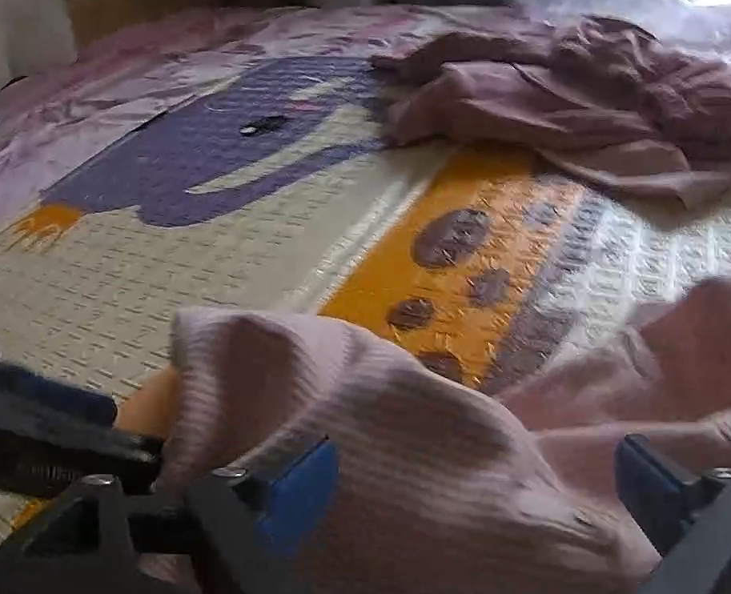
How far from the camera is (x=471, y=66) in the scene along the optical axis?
0.52 metres

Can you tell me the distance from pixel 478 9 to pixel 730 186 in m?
1.00

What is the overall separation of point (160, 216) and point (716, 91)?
470mm

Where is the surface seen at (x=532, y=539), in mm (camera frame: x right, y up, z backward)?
(37, -57, -129)

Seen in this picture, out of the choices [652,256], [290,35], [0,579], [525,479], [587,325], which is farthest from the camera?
[290,35]

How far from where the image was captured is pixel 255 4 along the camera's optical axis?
1.70m

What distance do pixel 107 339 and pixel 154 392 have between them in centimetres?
7.1

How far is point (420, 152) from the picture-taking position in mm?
509

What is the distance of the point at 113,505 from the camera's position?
0.08 meters

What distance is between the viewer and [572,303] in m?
0.31

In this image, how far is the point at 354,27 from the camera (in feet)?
3.76

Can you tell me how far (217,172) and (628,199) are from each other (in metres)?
0.35

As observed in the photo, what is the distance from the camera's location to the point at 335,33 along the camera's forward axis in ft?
3.66

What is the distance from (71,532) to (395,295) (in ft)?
0.90

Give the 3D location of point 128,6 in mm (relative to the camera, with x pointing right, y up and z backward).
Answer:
(-678, 774, -1408)

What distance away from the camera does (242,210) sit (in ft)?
1.49

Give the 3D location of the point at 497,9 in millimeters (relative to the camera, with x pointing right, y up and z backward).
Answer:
(273, 646, -1206)

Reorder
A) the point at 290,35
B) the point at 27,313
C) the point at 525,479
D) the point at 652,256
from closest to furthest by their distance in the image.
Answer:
the point at 525,479 → the point at 652,256 → the point at 27,313 → the point at 290,35

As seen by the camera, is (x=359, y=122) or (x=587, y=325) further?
(x=359, y=122)

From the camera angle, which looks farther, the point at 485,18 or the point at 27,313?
the point at 485,18

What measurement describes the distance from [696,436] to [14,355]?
38.4 cm

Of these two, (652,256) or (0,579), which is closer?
(0,579)

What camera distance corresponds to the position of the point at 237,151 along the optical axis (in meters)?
0.56
